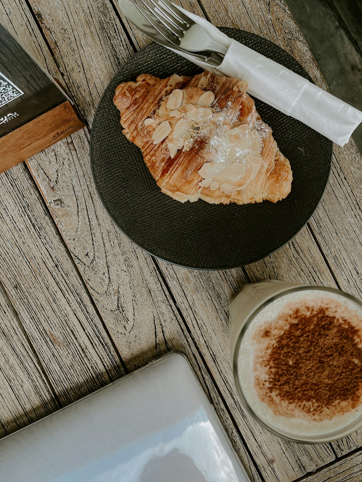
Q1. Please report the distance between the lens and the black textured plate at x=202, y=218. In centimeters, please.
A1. 41.6 centimeters

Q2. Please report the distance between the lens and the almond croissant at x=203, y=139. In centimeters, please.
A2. 38.8 centimeters

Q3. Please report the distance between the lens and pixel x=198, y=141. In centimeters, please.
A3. 38.8 centimeters

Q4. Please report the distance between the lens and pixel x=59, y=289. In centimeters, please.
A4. 45.8 centimeters

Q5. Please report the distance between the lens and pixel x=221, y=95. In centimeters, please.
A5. 39.1 centimeters

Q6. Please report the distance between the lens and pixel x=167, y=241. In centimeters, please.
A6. 41.1 centimeters

